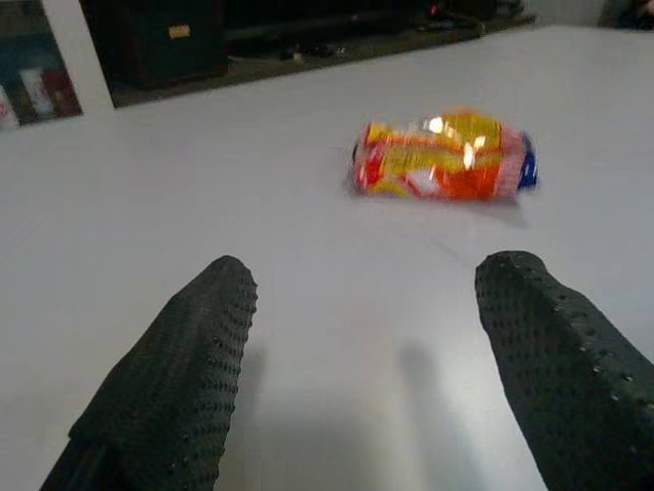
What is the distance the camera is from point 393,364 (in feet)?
0.538

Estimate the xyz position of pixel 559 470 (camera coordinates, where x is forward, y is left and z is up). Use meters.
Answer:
(0.068, -0.038, -0.037)

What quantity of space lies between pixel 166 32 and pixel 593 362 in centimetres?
106.9

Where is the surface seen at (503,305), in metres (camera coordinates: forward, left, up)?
(0.088, -0.038, -0.013)

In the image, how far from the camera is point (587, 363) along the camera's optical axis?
0.061 meters

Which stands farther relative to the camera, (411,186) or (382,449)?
(411,186)

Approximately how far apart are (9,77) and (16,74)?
14 mm

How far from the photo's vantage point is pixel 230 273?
0.292 ft

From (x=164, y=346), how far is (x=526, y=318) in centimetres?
6.5

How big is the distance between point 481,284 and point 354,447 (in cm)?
7.3

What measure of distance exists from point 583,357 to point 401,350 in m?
0.111

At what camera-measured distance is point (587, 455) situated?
0.061 m

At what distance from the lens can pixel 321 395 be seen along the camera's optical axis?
15.3 cm

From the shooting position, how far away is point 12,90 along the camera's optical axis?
808 millimetres

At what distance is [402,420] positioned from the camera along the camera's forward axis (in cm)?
14.4

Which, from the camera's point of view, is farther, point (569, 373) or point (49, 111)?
point (49, 111)

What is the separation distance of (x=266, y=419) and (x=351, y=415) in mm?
30

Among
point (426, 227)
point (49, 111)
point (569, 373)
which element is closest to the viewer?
point (569, 373)

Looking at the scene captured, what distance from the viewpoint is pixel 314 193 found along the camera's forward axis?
28.8 centimetres

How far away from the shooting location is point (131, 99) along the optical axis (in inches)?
35.91

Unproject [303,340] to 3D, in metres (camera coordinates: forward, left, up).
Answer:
(0.175, 0.010, -0.040)

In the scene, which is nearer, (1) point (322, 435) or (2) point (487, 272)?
(2) point (487, 272)

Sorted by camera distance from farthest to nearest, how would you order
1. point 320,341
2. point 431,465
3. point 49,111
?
point 49,111, point 320,341, point 431,465
